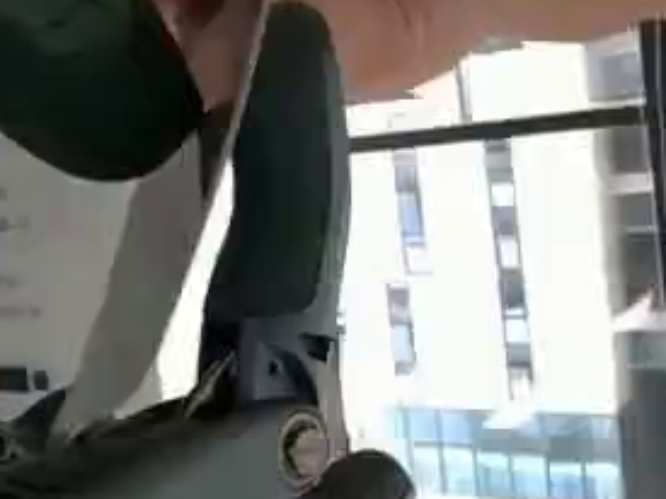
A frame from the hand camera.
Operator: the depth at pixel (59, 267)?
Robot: 3.41 m.
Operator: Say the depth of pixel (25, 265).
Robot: 3.47 m.
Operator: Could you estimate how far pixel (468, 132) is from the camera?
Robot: 3.91 m.
